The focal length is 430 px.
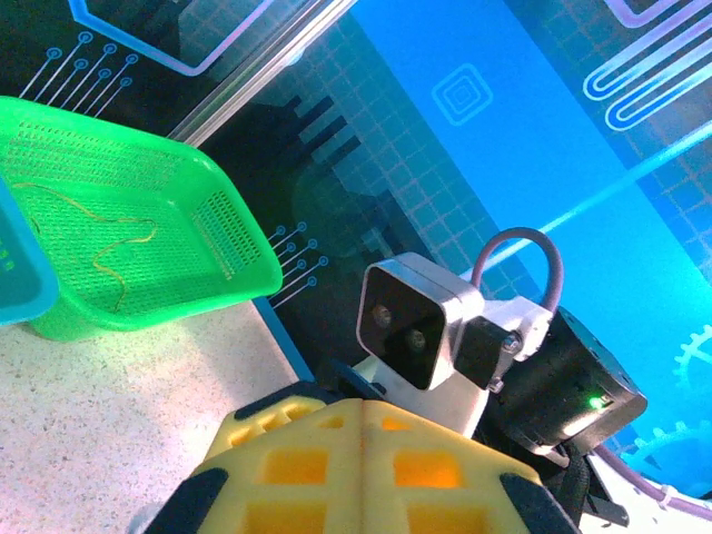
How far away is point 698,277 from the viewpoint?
593mm

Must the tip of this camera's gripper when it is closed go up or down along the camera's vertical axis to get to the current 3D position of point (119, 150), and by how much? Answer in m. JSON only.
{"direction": "up", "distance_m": 0.184}

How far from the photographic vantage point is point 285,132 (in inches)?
30.53

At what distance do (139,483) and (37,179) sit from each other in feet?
1.178

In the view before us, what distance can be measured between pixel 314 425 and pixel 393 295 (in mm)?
93

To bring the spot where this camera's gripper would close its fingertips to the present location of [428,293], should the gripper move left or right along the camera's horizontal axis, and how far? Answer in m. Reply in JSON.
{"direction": "right", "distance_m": 0.025}

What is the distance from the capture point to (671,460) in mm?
627

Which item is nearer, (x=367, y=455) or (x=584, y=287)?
(x=367, y=455)

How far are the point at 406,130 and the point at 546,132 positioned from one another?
21.3 centimetres

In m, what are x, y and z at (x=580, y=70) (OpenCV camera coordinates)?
(0.321, -0.281, 0.615)

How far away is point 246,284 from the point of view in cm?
68.0

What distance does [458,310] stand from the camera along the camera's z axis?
0.501 ft

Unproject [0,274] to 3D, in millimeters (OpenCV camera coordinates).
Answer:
(-278, 6, 336)

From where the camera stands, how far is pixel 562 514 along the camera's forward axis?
0.054m

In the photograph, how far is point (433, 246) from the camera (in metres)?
0.709

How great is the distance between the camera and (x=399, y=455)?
69 millimetres

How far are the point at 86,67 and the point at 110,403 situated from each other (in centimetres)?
45.1

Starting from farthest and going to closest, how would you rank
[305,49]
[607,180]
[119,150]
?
[305,49], [607,180], [119,150]

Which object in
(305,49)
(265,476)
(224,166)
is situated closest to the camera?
(265,476)

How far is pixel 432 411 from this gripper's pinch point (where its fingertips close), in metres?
0.092

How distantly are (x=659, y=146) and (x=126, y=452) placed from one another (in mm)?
753

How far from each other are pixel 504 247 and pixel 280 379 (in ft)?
1.347

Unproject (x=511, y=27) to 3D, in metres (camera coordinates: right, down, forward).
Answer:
(0.231, -0.356, 0.638)

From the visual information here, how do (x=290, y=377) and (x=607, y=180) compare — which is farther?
(x=290, y=377)

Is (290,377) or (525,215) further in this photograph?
(290,377)

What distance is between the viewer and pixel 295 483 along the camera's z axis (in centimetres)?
7.1

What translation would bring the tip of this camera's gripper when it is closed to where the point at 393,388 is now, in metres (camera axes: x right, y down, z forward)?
(0.015, 0.019, 0.096)
